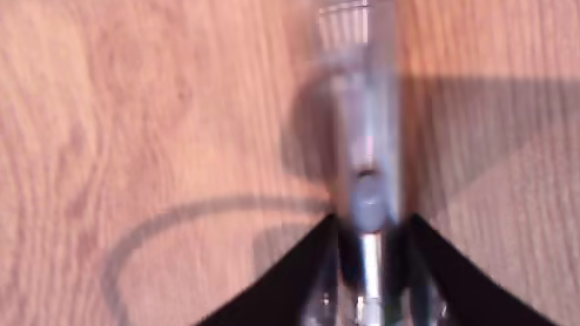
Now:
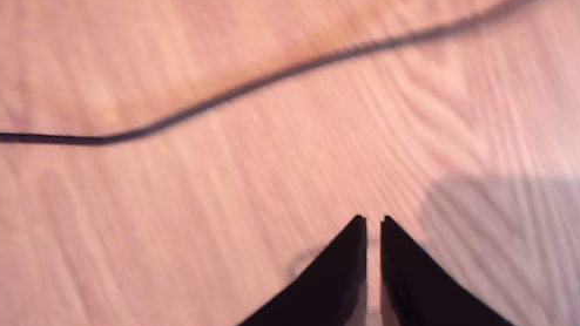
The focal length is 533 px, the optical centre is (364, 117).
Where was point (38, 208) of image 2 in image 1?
out of view
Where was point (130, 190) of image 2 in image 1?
out of view
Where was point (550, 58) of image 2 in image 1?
out of view
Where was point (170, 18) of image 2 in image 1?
out of view
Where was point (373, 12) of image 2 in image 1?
out of view
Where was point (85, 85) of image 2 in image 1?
out of view
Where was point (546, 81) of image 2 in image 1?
out of view
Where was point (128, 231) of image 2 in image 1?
out of view
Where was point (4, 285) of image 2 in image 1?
out of view
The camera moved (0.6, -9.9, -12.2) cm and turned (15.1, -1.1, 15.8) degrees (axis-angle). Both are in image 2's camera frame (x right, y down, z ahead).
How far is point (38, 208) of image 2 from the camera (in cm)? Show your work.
Same point in image 1: out of view, so can't triangulate
Estimated depth ≈ 24.0 cm
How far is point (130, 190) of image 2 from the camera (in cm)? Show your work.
Same point in image 1: out of view, so can't triangulate
Estimated depth ≈ 24.4 cm
